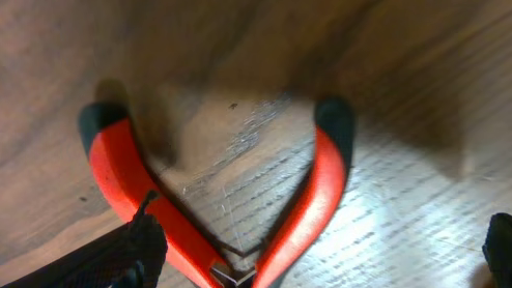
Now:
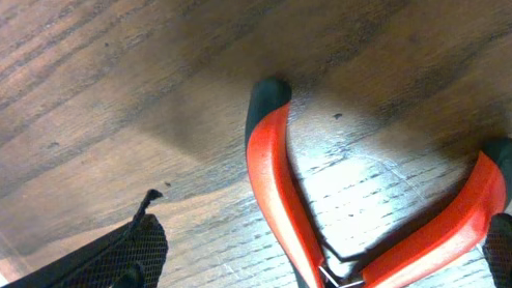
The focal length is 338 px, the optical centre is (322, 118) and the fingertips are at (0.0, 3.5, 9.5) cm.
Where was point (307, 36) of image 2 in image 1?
[185, 31]
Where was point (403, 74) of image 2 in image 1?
[288, 55]
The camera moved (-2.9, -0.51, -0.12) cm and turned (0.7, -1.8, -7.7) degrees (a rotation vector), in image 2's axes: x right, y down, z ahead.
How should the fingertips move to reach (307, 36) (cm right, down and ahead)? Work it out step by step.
Match in image 1: (185, 31)
Lens distortion: small
Without the rotation = (185, 31) rotated by (-0.7, 1.8, 7.7) degrees = (210, 20)
Shift in x = 210 - 307 = -97 px
Pixels from centre = 210 - 322 = -112 px
Depth = (focal length × move right - pixels from centre × move ahead) / shift = (338 × (-2.9) - (-112) × (-0.12)) / (-97) = (-980.2 - 13.44) / (-97) = -993.64 / (-97) = 10.2 cm
Right of the camera = (x - centre x) × depth / focal length = (307 - 322) × 10.2 / 338 = -0.5 cm
Down from the camera = (y - centre y) × depth / focal length = (36 - 118) × 10.2 / 338 = -2.5 cm
From the fingertips = (right, down, depth) - fingertips = (-0.5, -2.5, 10.2) - (0.0, 3.5, 9.5) = (-0.5, -6.0, 0.7) cm
Between the fingers? no
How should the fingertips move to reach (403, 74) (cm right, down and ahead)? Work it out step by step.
Match in image 1: (288, 55)
Lens distortion: small
Without the rotation = (288, 55) rotated by (-0.7, 1.8, 7.7) degrees = (307, 56)
Shift in x = 307 - 403 = -96 px
Pixels from centre = 307 - 322 = -15 px
Depth = (focal length × move right - pixels from centre × move ahead) / shift = (338 × (-2.9) - (-15) × (-0.12)) / (-96) = (-980.2 - 1.8) / (-96) = -982 / (-96) = 10.2 cm
Right of the camera = (x - centre x) × depth / focal length = (403 - 322) × 10.2 / 338 = 2.4 cm
Down from the camera = (y - centre y) × depth / focal length = (74 - 118) × 10.2 / 338 = -1.3 cm
From the fingertips = (right, down, depth) - fingertips = (2.4, -1.3, 10.2) - (0.0, 3.5, 9.5) = (2.4, -4.8, 0.7) cm
Between the fingers? no
